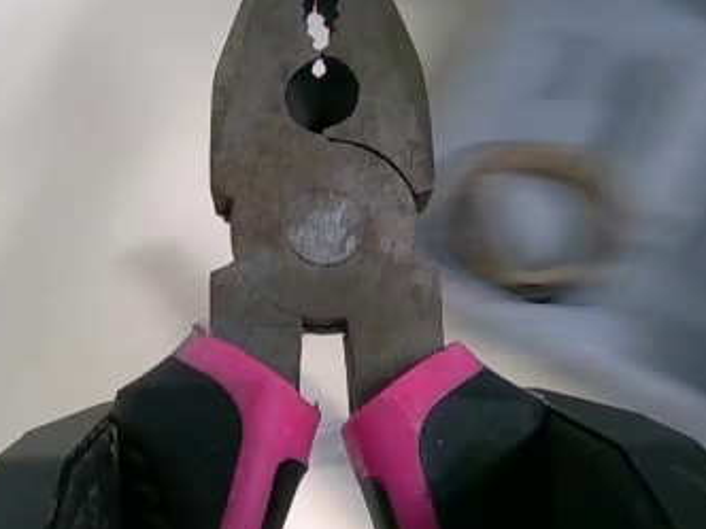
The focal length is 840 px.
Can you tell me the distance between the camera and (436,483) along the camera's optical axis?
8.5 cm

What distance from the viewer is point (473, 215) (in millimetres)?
201

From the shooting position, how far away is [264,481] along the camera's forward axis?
0.085 metres

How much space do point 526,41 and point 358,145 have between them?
13.6 cm

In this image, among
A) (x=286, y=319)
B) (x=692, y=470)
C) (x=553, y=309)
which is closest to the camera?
(x=692, y=470)

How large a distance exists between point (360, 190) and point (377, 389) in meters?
0.027

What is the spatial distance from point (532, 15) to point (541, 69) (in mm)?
19

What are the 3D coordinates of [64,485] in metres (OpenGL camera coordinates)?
(-0.024, -0.019, -0.067)

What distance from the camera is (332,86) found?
0.118 metres

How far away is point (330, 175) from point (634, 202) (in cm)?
12.4

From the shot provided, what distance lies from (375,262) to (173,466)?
0.036m

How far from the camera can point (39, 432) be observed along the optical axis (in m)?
0.079

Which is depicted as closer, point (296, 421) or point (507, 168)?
point (296, 421)

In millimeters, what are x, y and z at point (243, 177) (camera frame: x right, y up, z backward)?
(-14, 11, -107)

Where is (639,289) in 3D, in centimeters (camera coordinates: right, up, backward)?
(6.7, -0.7, -20.5)

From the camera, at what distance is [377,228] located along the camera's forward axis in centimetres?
10.6

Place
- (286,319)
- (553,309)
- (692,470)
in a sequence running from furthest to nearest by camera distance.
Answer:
1. (553,309)
2. (286,319)
3. (692,470)

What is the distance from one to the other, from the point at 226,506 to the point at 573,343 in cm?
13.2

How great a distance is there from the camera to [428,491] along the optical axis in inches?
3.35

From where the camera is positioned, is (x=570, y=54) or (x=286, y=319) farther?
(x=570, y=54)

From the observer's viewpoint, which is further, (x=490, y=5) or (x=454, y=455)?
(x=490, y=5)

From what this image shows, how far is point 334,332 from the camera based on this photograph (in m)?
0.105

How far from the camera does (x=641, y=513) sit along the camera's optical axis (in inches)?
2.78
